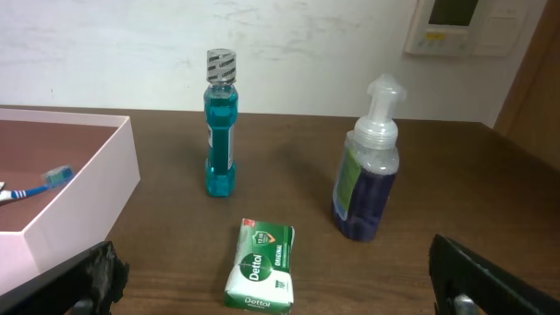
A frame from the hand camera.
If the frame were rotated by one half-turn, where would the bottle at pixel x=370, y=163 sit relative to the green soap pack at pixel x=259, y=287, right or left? Left.
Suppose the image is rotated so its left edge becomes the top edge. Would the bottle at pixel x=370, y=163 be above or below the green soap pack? Below.
